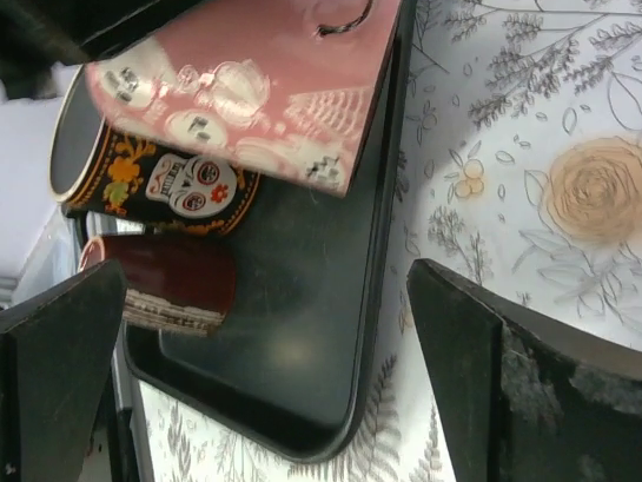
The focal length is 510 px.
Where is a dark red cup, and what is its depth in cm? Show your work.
Location: (172, 278)
Opposite edges: (150, 328), (163, 235)
Span in pixels = √((163 - 150)² + (328 - 235)²) = 94 px
Physical span ≈ 6.0 cm
Depth = focal length × physical span / span in pixels = 510 × 6.0 / 94 = 32.6 cm
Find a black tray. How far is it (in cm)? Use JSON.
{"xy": [330, 319], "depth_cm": 26.9}
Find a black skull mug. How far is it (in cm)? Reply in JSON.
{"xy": [165, 180], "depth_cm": 30.7}
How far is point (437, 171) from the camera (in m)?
0.24
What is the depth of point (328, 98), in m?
0.18
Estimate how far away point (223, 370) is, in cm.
32.9
